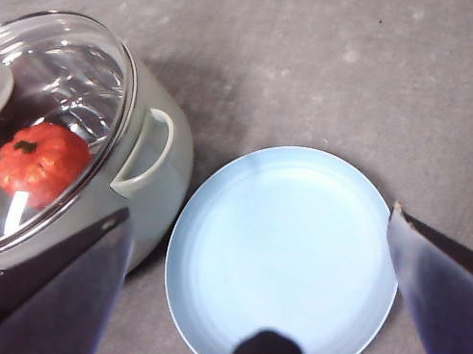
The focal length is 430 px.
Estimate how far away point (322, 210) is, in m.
0.392
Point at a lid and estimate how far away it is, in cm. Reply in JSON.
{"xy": [39, 86], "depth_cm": 44.8}
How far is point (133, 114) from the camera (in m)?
0.340
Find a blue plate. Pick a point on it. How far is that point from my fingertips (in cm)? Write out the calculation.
Where the fingertips would meet: at (260, 219), depth ≈ 13.4 cm
Blue plate: at (277, 247), depth ≈ 38.6 cm
Ahead = object depth - fingertip depth = 38.6 - 13.4 = 25.2 cm
Right of the fingertips ≈ 1.5 cm
Down from the fingertips ≈ 7.4 cm
Total distance = √(ahead² + right² + down²) = √(25.2² + 1.5² + 7.4²) = 26.3 cm
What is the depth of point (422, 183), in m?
0.383
